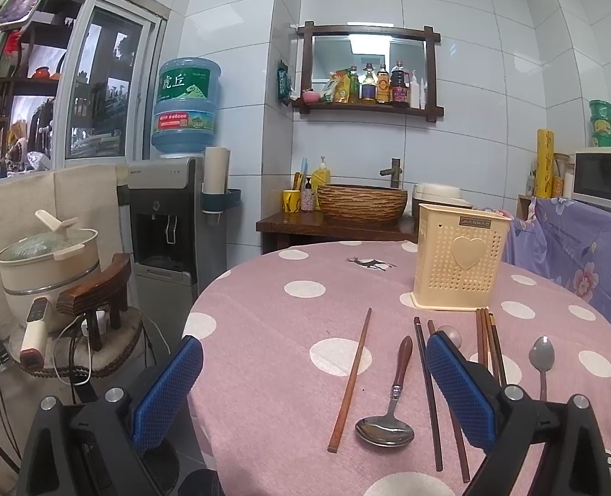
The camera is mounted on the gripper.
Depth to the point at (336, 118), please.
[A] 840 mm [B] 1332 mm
B
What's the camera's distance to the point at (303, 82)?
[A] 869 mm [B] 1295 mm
B
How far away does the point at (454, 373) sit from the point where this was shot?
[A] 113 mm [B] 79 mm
B
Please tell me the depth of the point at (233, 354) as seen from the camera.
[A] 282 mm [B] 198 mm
A
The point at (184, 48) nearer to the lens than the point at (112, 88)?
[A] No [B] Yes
A
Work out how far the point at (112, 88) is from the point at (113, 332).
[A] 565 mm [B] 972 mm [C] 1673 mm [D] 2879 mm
B
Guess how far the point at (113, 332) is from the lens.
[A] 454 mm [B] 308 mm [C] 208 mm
A
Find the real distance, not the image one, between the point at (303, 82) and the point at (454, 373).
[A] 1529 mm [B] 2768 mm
A
